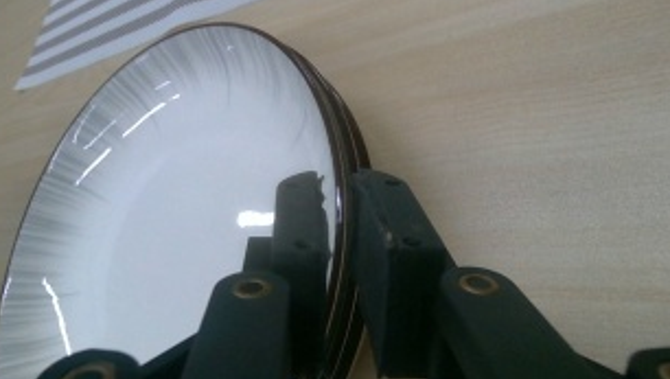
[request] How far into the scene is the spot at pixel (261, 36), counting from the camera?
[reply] 0.172 metres
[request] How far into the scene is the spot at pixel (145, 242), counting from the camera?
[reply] 0.221 metres
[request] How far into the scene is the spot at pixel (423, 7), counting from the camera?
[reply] 0.197 metres
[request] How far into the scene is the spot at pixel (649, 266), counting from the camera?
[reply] 0.133 metres
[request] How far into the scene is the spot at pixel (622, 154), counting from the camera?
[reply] 0.144 metres
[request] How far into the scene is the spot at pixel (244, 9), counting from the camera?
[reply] 0.262 metres
